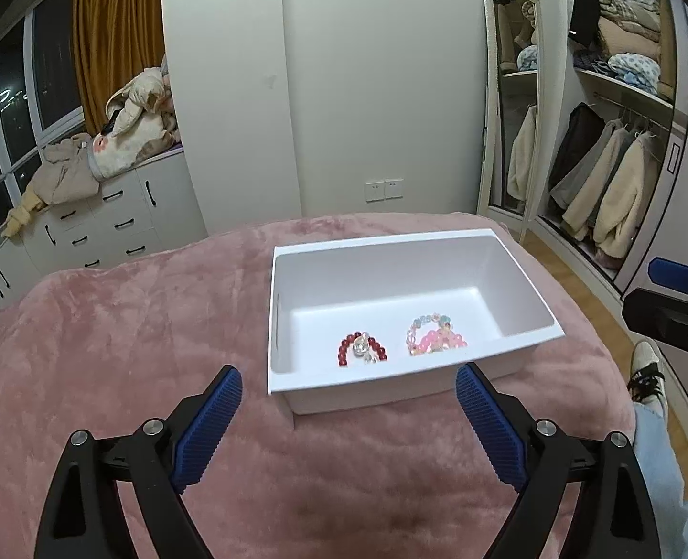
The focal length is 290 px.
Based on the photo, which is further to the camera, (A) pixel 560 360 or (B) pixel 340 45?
(B) pixel 340 45

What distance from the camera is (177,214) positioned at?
49.73 inches

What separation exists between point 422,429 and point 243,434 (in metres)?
0.194

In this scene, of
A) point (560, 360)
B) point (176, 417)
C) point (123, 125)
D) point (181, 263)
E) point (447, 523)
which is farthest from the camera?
point (123, 125)

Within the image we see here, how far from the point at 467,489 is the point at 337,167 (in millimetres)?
1152

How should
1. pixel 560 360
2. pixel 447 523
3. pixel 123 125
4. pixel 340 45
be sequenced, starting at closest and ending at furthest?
pixel 447 523, pixel 560 360, pixel 340 45, pixel 123 125

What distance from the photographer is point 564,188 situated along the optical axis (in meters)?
1.253

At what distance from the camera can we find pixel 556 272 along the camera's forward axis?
1.306m

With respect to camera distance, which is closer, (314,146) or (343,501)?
(343,501)

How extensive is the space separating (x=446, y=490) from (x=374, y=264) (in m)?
0.275

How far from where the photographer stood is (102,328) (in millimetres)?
367

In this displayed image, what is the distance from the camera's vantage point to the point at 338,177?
1175 mm

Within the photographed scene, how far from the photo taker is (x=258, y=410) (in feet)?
0.976

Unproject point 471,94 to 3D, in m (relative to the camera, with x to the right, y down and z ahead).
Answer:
(0.553, -0.815, 1.012)

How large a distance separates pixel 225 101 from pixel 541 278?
97.1 cm

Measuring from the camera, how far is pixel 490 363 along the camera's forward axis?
0.264 meters

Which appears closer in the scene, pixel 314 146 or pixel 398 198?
pixel 314 146

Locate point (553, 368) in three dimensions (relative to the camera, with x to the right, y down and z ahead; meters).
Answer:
(0.268, 0.111, 0.292)

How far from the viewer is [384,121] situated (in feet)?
3.460

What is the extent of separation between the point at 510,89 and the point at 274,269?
2.182 meters

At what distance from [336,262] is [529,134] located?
186.1cm

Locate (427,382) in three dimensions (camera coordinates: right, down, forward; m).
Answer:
(0.082, 0.101, 0.269)

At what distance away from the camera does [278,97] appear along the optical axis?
2.619 ft
